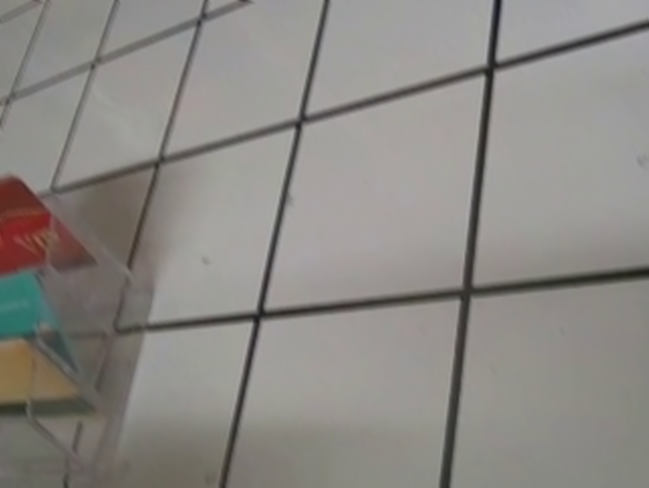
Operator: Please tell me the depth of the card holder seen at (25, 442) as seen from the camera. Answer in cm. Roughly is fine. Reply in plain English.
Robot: The camera's distance to the card holder seen at (25, 442) comes out to 40 cm.
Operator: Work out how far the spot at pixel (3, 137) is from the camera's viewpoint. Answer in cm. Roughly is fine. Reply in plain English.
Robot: Relative to the camera, the spot at pixel (3, 137) sits at a depth of 58 cm.
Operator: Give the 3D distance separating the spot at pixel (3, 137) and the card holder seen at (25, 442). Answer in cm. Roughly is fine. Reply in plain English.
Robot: As the crow flies, the spot at pixel (3, 137) to the card holder seen at (25, 442) is 26 cm.
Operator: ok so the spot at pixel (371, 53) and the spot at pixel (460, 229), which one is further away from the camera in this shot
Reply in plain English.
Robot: Between the spot at pixel (371, 53) and the spot at pixel (460, 229), the more distant from the lens is the spot at pixel (371, 53).
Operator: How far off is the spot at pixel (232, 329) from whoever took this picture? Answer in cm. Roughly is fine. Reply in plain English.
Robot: The camera sees the spot at pixel (232, 329) at a depth of 35 cm.
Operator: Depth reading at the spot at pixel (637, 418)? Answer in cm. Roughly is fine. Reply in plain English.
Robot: The spot at pixel (637, 418) appears at a camera distance of 23 cm.
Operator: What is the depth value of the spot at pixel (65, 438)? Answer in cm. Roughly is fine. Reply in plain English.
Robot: The distance from the camera to the spot at pixel (65, 438) is 38 cm.
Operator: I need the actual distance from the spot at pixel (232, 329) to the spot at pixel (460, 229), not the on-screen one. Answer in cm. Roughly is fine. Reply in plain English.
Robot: The vector from the spot at pixel (232, 329) to the spot at pixel (460, 229) has a length of 11 cm.
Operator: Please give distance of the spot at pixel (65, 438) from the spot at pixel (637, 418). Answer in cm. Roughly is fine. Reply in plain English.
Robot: distance from the spot at pixel (65, 438) to the spot at pixel (637, 418) is roughly 27 cm
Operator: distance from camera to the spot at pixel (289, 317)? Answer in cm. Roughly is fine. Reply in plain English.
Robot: From the viewpoint of this photo, the spot at pixel (289, 317) is 33 cm away.
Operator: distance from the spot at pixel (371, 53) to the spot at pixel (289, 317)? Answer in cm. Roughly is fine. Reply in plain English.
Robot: In the real scene, the spot at pixel (371, 53) and the spot at pixel (289, 317) are separated by 13 cm, point to point.
